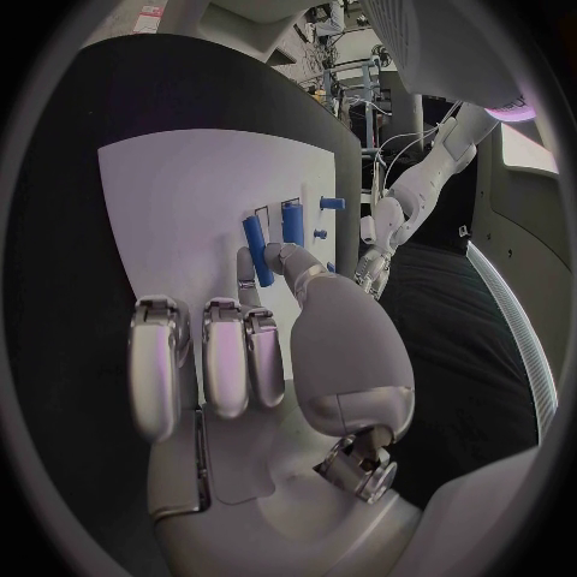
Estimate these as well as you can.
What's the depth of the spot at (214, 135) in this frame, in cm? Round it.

about 11 centimetres

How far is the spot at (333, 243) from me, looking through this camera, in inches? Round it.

about 15 inches

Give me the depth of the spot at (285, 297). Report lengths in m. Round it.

about 0.24 metres

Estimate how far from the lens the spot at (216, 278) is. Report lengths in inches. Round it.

about 5 inches

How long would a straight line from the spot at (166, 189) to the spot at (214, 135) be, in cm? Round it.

about 6 centimetres

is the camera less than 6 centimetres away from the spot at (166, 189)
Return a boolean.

false

